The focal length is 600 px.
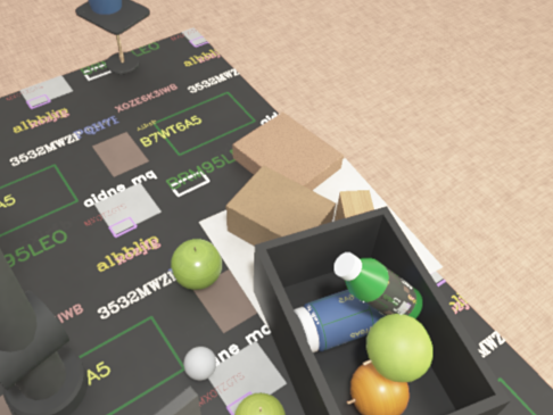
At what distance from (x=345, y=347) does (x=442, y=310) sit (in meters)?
0.15

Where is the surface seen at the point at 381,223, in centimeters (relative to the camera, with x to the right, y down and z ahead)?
(15.0, 2.3, 85.8)

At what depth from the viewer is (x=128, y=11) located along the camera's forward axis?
110.7 centimetres

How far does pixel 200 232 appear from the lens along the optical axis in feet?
3.15

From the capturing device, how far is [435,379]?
821 millimetres

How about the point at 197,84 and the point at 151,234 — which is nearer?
the point at 151,234

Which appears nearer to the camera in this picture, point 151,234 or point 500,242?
point 151,234

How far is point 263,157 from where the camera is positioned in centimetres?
101.7

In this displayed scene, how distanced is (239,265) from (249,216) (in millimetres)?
81

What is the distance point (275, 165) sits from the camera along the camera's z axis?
1007 millimetres

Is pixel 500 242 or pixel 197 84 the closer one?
pixel 197 84

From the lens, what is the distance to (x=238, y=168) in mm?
1047

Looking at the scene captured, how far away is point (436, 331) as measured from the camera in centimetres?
78.8

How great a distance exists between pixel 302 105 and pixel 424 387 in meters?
1.62

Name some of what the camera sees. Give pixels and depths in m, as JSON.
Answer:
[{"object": "box", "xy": [275, 208], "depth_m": 0.911}, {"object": "ball", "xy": [199, 363], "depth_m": 0.781}, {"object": "bottle", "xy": [378, 287], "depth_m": 0.722}]

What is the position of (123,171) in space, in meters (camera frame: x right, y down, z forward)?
(-0.261, -0.062, 1.032)

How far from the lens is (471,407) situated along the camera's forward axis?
0.68 meters

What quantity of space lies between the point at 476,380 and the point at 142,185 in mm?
598
